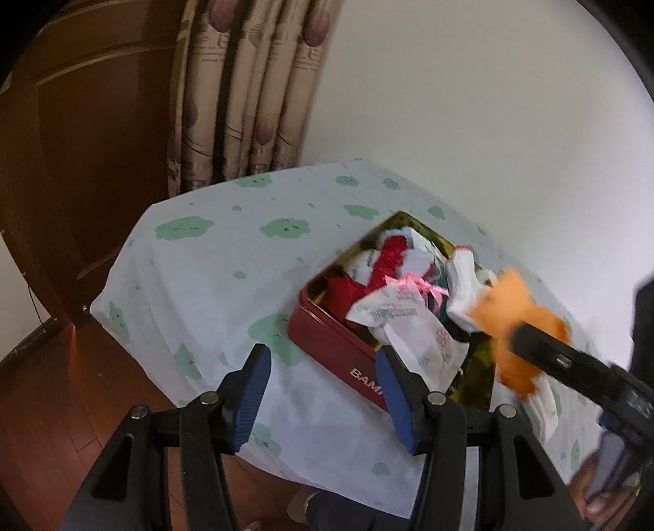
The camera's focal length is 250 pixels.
measured depth of point (443, 134): 49 centimetres
camera range to point (315, 214): 35 centimetres
foreground pick, point (334, 401) vs point (256, 127): point (334, 401)
closer: point (400, 219) or point (218, 346): point (218, 346)
point (353, 382) distance from lens: 18 centimetres
estimated 3D distance, point (353, 382) to point (315, 214): 24 centimetres
spatial distance point (256, 127) to point (218, 346): 67 centimetres
